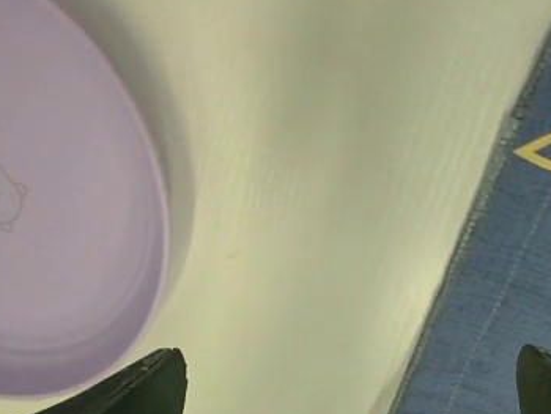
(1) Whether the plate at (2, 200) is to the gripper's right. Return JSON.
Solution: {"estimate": false}
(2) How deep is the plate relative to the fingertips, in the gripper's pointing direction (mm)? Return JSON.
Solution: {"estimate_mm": 128}
